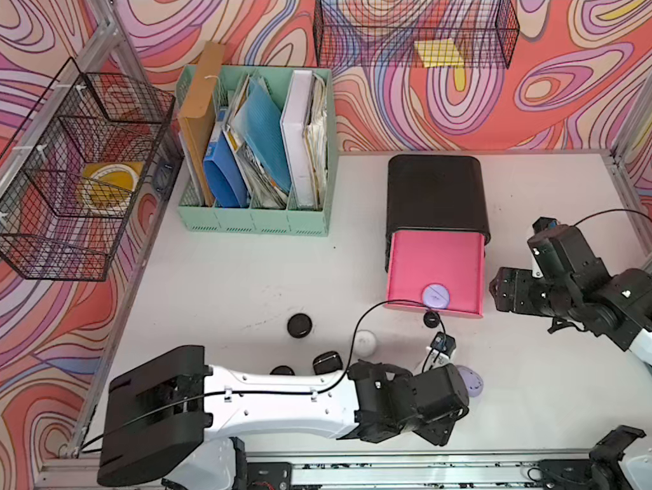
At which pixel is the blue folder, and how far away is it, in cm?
(226, 182), 95.1 cm
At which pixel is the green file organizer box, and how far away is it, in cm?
(272, 172), 99.9 cm
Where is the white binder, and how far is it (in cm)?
(301, 186), 104.7 cm
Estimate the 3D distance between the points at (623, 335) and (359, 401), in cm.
30.7
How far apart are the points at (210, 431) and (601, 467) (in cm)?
55.1
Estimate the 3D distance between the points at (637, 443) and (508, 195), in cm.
60.4
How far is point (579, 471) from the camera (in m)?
0.760
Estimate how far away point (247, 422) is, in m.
0.450
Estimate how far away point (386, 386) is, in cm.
57.9
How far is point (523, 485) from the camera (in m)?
0.763
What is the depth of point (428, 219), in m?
0.899
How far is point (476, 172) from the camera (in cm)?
96.7
